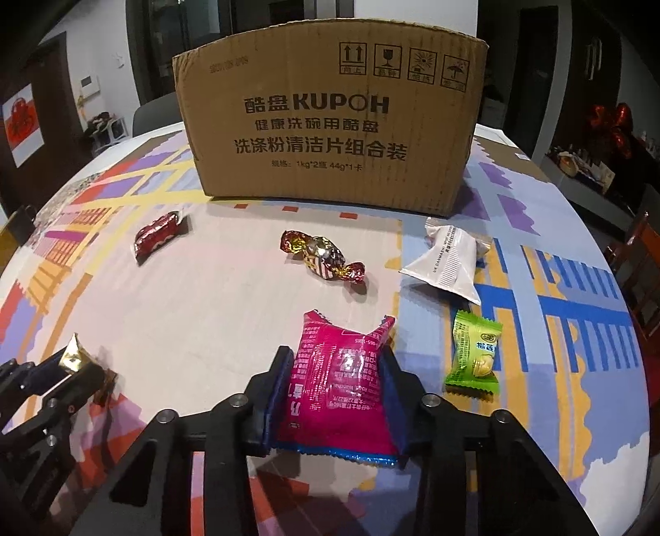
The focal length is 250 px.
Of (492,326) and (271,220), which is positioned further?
(271,220)

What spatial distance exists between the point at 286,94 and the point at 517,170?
351mm

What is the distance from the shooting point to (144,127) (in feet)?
2.097

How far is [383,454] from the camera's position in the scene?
0.089 metres

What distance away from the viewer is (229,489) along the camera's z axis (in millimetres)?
41

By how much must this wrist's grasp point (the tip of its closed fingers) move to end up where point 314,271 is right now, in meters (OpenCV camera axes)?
(-0.013, -0.044, 0.031)

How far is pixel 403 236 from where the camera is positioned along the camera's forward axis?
0.607ft

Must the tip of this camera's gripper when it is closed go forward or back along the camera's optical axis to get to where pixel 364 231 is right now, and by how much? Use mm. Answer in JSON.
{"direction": "forward", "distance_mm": 60}

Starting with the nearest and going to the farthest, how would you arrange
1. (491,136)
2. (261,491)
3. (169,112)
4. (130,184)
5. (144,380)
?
(261,491), (144,380), (130,184), (491,136), (169,112)

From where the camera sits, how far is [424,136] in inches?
5.69

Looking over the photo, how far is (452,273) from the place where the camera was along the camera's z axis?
0.133 metres

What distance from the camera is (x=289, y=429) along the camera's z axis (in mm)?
93

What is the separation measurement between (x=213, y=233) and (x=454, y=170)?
0.197 meters

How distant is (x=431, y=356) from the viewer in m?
0.126

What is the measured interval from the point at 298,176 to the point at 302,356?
0.146 meters

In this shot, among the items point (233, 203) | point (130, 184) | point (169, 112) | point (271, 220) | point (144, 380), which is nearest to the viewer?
point (144, 380)

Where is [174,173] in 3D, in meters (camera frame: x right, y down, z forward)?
(-0.228, -0.159, 0.288)

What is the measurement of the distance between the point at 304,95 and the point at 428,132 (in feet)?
0.286

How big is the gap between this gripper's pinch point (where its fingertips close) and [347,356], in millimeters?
27

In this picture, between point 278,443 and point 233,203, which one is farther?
point 233,203

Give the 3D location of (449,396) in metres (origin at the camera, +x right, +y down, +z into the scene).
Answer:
(0.059, 0.057, 0.112)

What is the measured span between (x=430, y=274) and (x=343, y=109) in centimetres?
12.1

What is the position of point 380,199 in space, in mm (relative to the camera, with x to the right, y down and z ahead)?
(38, -68, 196)

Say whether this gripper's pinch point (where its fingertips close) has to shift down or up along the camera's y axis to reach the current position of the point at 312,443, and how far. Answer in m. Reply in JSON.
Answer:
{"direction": "down", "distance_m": 0.030}

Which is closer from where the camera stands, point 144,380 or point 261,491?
point 261,491

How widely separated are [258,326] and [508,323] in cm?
15.6

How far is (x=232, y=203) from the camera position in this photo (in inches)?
8.70
